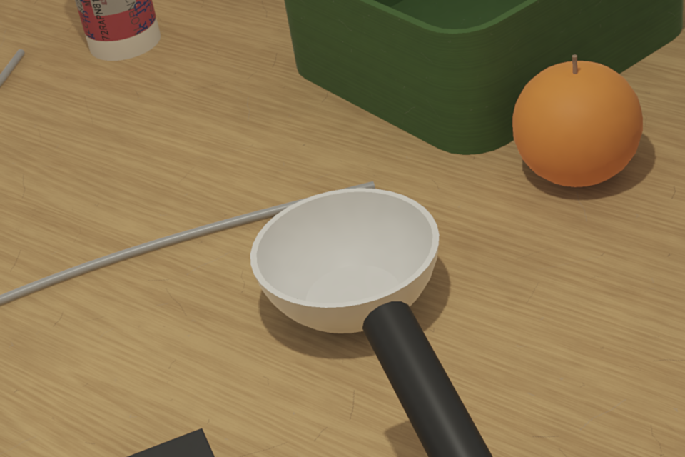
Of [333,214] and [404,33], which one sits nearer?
[333,214]

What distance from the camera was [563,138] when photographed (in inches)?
26.11

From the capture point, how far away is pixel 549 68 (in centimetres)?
69.0

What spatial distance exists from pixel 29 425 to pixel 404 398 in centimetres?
20.4

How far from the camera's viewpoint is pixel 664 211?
67.5cm

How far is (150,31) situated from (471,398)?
1.352 ft

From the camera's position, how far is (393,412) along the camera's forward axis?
0.588 m

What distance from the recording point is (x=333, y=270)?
0.668 meters

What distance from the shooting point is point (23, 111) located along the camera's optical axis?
0.850 metres

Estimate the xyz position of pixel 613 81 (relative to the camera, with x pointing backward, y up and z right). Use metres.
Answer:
(-0.672, 0.076, 0.139)

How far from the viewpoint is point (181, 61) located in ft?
2.866

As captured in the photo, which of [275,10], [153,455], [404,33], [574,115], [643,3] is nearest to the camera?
[153,455]

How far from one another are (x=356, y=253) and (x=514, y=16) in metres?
0.156

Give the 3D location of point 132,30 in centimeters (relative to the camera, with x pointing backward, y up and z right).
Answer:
(-87.6, 13.3, -14.1)

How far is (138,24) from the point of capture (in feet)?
2.878

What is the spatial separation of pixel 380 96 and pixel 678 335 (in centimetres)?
25.0

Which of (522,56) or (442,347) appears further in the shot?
(522,56)

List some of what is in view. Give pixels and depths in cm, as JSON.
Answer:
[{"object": "bowl", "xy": [344, 256], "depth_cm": 67.0}]
